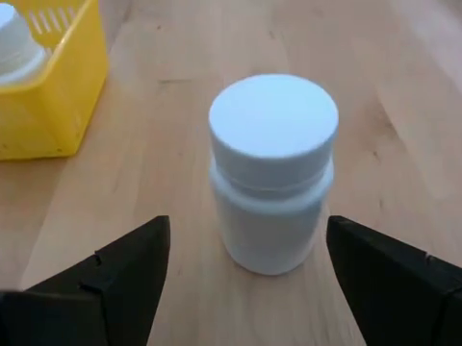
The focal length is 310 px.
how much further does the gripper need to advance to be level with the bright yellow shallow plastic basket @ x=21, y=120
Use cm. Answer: 5.5 cm along the approach axis.
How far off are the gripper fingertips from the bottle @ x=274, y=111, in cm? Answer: 4.2 cm in a straight line.
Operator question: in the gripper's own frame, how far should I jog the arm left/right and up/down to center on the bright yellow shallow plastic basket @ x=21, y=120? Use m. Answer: Shift 0.106 m left and 0.028 m up.
